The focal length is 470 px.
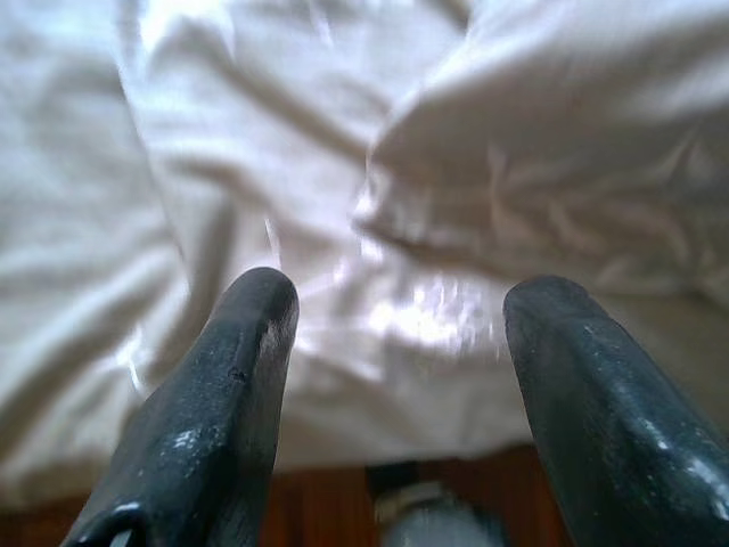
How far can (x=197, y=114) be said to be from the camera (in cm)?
26.4

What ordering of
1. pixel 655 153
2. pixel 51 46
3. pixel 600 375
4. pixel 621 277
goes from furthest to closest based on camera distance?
pixel 51 46
pixel 621 277
pixel 655 153
pixel 600 375

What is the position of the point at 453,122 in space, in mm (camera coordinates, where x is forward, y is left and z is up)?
(214, -41, 72)

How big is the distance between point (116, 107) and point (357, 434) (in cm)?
24.3

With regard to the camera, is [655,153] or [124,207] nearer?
[655,153]

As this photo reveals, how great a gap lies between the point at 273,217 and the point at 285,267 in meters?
0.030

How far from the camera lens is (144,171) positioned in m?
0.265

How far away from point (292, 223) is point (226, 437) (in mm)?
209

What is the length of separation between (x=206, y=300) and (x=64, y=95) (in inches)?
6.13

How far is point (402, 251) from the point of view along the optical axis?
0.258 m

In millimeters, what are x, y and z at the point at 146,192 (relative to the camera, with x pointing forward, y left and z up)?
(264, 130, 48)

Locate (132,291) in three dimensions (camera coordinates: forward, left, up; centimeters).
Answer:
(25.7, 13.5, -1.0)

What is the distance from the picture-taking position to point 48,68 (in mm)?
273

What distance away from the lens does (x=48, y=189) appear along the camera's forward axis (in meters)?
0.267

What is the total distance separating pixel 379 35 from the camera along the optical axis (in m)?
0.277

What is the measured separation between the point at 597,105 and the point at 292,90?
0.553 ft

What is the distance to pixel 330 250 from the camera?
10.10 inches

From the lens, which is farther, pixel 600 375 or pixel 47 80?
pixel 47 80

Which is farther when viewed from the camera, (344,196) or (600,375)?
(344,196)

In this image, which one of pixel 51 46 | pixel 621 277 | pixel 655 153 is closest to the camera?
pixel 655 153

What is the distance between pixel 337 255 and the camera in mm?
256

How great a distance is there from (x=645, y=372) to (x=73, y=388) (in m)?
0.286

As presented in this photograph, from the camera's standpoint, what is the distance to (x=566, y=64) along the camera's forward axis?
0.582ft
